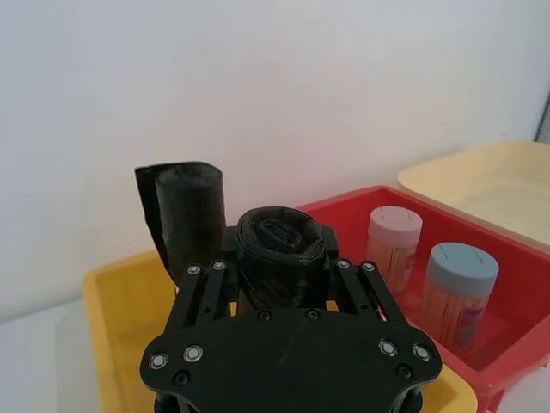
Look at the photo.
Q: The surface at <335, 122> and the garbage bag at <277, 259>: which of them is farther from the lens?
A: surface at <335, 122>
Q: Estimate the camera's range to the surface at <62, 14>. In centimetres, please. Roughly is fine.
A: 27
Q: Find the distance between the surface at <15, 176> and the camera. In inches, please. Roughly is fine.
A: 12
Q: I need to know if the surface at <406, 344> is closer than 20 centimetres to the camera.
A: yes
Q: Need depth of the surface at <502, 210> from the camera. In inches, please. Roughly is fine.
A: 23
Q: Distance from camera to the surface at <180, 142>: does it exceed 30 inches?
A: no
